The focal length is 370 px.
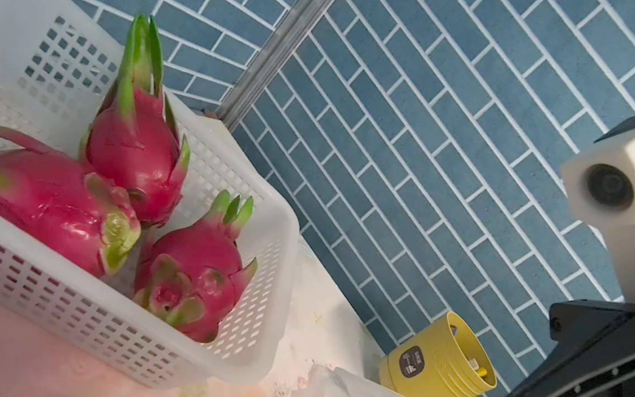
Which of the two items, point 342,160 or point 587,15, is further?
point 342,160

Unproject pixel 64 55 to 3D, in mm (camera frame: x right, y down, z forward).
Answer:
(-244, -126, 406)

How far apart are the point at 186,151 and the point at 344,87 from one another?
37.7 cm

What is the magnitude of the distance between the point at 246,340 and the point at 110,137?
8.04 inches

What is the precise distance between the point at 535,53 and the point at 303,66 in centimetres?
37.7

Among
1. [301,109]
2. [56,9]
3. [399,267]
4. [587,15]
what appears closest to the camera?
[56,9]

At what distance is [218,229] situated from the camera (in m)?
0.348

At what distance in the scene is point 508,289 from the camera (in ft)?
1.880

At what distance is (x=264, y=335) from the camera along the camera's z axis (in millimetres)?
292

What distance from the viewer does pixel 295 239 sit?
42.0 cm

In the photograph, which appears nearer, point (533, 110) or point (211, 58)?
point (533, 110)

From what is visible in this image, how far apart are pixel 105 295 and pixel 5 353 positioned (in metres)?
0.110

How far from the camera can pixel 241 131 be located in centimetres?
78.3

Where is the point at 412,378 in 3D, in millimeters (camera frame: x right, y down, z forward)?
(129, 229, 469)

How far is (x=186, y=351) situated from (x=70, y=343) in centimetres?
12.0

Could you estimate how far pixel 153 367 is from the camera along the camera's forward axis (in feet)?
0.897

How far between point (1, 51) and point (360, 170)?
47.5cm

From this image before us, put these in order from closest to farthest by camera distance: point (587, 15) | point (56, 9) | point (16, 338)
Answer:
1. point (16, 338)
2. point (56, 9)
3. point (587, 15)

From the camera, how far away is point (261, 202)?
0.448m

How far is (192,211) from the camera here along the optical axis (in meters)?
0.445

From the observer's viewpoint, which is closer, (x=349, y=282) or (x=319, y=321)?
(x=319, y=321)

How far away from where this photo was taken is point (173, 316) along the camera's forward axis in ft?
0.945

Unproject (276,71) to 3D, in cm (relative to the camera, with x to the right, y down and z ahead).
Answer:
(-7.3, -21.1, 73.8)
